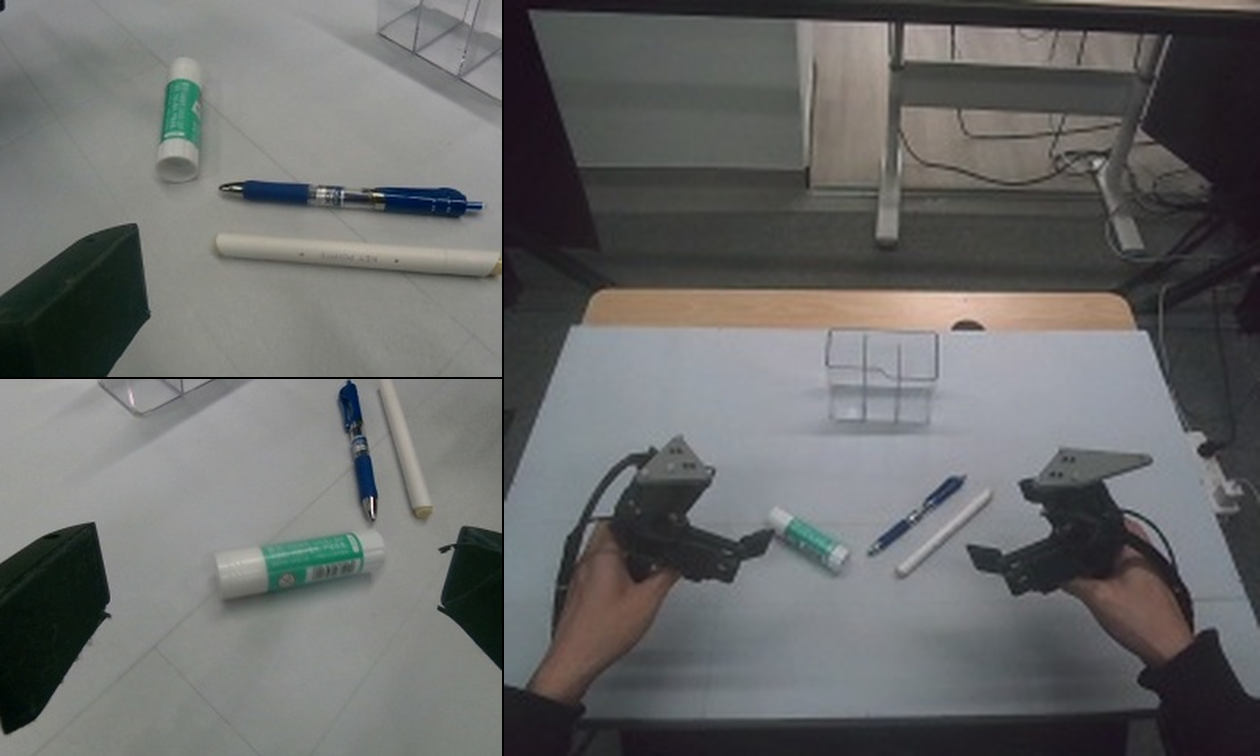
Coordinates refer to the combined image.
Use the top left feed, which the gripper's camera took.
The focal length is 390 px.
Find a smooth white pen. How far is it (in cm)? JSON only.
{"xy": [358, 256], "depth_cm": 19.4}
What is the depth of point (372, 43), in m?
0.30
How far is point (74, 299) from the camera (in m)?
0.06
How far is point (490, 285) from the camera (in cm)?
18.9
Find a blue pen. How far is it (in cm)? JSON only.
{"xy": [354, 197], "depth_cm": 21.7}
